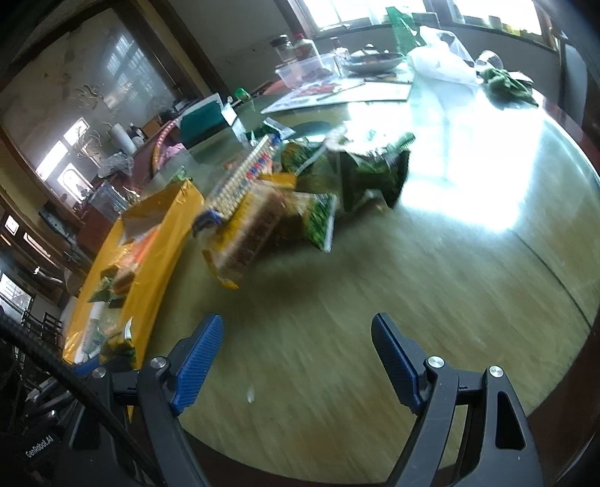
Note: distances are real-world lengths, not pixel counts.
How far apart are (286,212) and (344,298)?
8.0 cm

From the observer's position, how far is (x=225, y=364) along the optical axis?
18.3cm

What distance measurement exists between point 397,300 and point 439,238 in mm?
66

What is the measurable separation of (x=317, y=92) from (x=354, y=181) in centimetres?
37.4

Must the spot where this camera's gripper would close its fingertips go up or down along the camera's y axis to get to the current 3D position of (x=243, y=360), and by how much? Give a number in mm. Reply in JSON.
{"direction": "down", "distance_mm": 54}

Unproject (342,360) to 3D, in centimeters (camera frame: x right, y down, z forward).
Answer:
(3.2, 7.6, 15.0)

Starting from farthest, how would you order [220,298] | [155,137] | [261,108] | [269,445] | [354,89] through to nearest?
[155,137], [261,108], [354,89], [220,298], [269,445]

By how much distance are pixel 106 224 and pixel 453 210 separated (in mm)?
1451

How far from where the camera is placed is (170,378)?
0.214 feet

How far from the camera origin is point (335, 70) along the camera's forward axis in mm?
472

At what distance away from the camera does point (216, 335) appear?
104mm

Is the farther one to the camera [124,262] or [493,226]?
[124,262]

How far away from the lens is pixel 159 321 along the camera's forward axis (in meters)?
0.246

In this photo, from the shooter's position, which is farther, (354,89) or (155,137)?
(155,137)

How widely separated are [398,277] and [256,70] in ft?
6.181

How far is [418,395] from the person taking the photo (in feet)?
0.196

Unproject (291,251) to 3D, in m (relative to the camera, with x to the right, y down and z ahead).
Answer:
(-0.005, -0.002, 0.223)

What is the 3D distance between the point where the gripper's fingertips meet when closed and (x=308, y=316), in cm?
5.3

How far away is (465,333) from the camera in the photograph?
0.121 meters

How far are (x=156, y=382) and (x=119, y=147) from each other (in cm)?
155.6

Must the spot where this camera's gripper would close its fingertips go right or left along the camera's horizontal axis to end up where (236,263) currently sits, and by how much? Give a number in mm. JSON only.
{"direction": "left", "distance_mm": 44}

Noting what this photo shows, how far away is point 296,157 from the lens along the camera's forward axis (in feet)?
0.711

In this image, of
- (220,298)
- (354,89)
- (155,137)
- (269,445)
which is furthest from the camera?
(155,137)

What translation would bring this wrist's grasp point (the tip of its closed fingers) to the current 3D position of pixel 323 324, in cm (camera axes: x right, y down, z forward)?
(1.9, 1.8, 4.2)

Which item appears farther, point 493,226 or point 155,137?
point 155,137

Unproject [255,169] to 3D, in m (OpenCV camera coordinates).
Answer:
(-0.038, -0.077, 0.198)

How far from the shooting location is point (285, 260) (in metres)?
0.221
